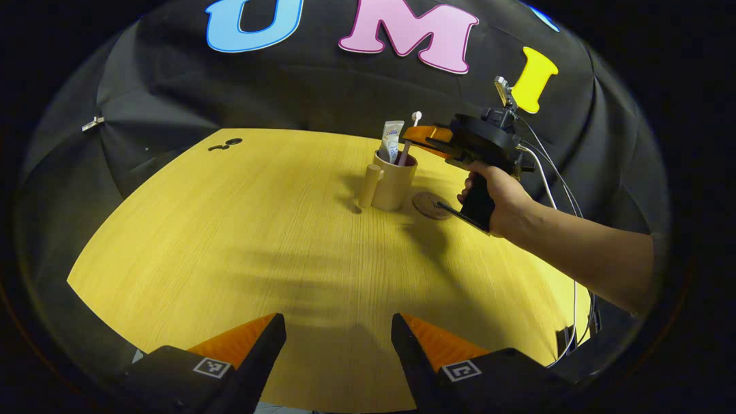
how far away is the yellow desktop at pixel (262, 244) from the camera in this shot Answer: 287 mm
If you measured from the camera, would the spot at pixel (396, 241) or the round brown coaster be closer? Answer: the spot at pixel (396, 241)
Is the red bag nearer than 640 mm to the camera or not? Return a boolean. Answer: I don't see any red bag in this image.
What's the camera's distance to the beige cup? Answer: 363 mm
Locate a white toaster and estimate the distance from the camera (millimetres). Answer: I don't see the white toaster anywhere in the frame.
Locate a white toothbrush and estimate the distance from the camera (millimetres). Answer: (404, 154), 351 mm
